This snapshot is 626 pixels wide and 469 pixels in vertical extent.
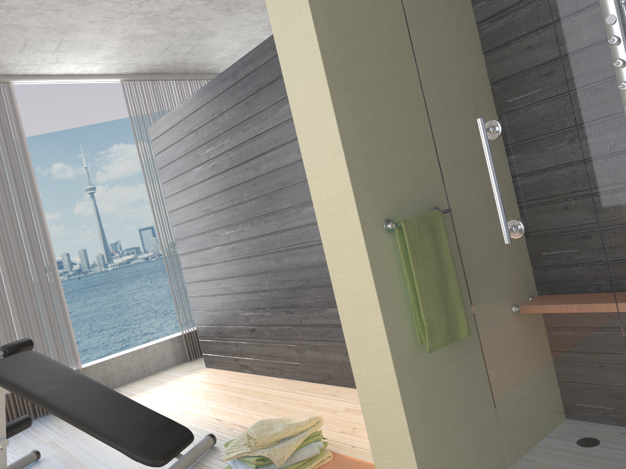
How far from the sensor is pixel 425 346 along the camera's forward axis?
1.75m

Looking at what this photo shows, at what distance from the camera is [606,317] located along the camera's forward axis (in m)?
1.16

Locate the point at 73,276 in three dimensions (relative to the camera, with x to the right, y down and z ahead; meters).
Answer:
(-14.23, 2.49, 32.22)

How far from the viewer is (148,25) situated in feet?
13.6

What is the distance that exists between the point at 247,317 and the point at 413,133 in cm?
250

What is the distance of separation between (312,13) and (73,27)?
2931 millimetres

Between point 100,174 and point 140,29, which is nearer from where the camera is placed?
point 140,29

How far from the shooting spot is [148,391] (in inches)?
172

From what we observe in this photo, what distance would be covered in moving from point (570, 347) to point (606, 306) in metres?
0.14

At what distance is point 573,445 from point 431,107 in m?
0.89

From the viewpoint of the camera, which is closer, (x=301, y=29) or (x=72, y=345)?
(x=301, y=29)

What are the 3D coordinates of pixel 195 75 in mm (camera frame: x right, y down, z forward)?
(-1192, -1621, 5520)

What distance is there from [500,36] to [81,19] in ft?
11.3

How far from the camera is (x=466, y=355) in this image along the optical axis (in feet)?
6.14

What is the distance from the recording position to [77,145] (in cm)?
3236

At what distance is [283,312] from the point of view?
143 inches

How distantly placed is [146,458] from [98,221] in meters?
32.4

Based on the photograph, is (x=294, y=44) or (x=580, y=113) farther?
(x=294, y=44)

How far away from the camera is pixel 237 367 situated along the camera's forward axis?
4.29 meters

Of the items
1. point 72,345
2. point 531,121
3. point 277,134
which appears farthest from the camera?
point 72,345

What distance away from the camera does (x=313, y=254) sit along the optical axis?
129 inches

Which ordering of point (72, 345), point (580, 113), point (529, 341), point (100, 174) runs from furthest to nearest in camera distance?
point (100, 174) → point (72, 345) → point (529, 341) → point (580, 113)

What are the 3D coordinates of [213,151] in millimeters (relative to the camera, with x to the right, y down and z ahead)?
(-719, -604, 3924)
